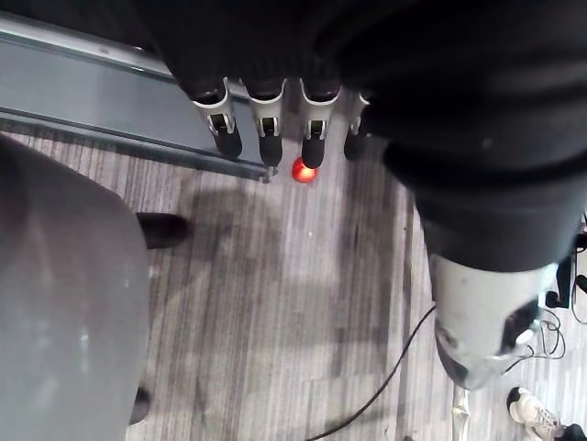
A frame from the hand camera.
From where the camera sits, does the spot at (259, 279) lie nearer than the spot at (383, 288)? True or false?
true

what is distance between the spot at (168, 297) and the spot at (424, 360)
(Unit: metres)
Around 0.701 meters, point to point.

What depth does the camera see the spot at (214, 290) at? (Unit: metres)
Depth: 0.585 meters.

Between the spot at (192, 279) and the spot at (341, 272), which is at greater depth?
That would be the spot at (341, 272).

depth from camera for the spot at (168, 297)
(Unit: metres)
Close to 0.551 meters.

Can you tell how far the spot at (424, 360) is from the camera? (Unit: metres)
It's 0.796 meters away.

